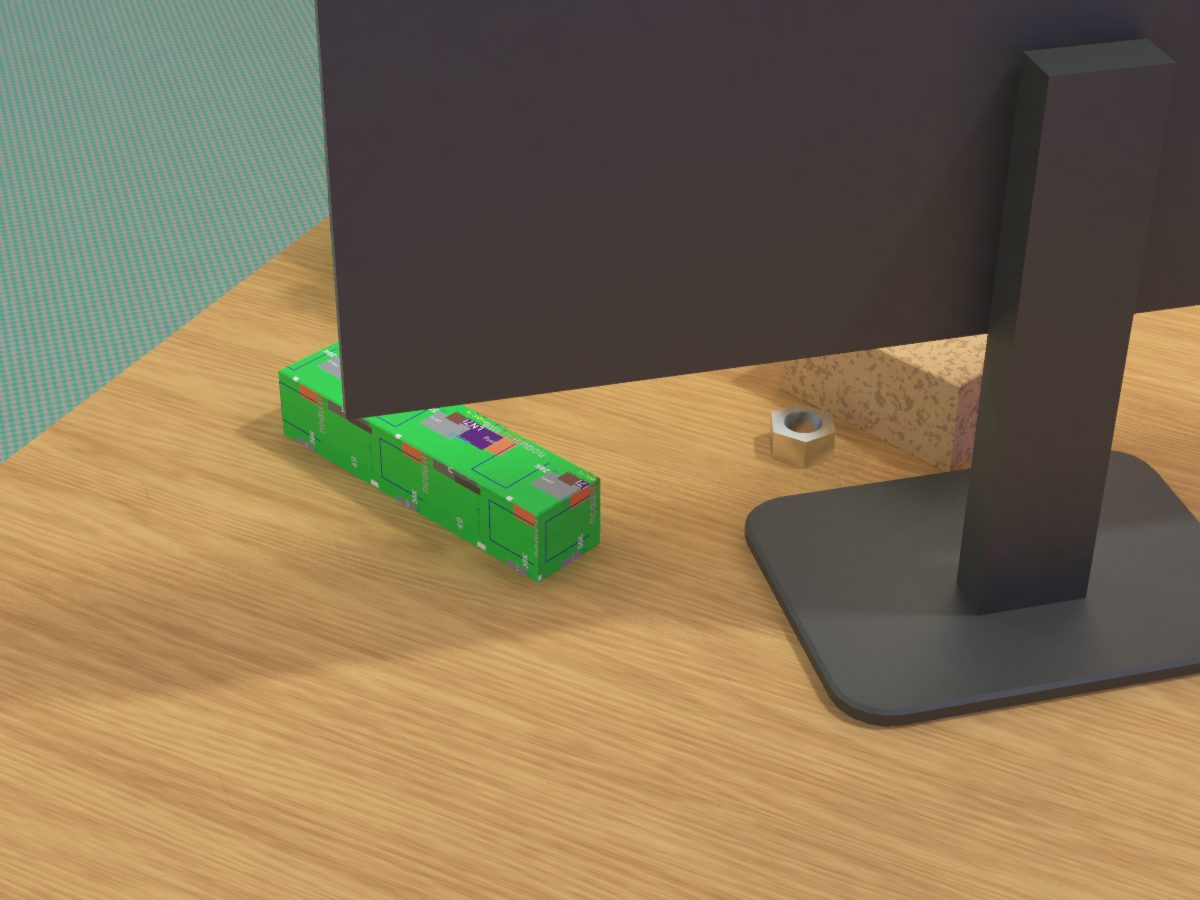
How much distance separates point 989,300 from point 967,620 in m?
0.156

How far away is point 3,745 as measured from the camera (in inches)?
36.65

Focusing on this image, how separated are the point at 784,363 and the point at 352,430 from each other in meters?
0.241

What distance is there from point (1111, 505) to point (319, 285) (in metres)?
0.481

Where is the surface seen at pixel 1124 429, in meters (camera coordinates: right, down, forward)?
(0.280, -0.011, 1.144)

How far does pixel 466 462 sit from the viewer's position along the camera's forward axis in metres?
1.042

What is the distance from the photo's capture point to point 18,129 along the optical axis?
3.411 metres

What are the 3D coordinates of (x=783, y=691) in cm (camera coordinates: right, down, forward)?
(8.3, 10.9, 96.4)

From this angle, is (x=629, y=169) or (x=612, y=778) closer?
(x=629, y=169)

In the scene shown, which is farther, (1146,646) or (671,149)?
(1146,646)

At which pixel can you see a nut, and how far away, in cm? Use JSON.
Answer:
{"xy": [802, 435], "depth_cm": 110.6}

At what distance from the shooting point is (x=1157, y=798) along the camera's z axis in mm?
908

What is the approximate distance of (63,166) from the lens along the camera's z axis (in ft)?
10.840

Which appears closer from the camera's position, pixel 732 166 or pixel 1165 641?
pixel 732 166

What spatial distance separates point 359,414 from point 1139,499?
0.419 meters

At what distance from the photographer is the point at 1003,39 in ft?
2.822

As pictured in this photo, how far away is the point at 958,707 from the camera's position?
946mm

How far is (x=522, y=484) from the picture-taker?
1027 millimetres
